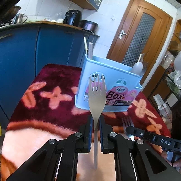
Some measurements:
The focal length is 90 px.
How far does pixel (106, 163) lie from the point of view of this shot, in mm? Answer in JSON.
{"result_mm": 124}
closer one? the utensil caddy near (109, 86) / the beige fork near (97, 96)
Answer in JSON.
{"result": "beige fork"}
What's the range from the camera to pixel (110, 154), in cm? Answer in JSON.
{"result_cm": 14.2}
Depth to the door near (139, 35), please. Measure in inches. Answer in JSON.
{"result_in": 42.4}
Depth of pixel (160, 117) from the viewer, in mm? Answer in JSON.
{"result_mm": 302}
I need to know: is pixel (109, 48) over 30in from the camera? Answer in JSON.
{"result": true}
